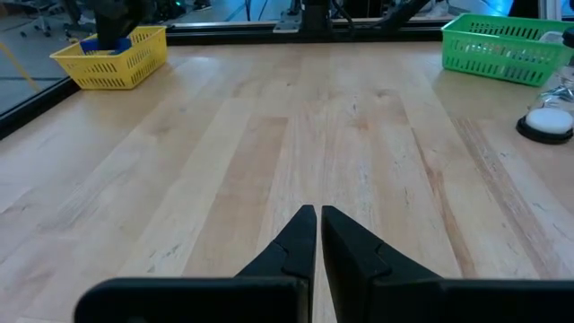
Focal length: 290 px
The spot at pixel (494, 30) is 3.5cm above the work surface.
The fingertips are 9.8cm off the work surface.
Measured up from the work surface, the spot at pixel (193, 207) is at 0.0cm.
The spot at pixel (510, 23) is 4.7cm above the work surface.
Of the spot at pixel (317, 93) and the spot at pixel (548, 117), the spot at pixel (317, 93) is lower.
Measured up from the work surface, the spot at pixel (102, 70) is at 3.5cm.
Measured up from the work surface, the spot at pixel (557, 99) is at 3.4cm.
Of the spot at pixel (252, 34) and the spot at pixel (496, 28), the spot at pixel (496, 28) is higher.
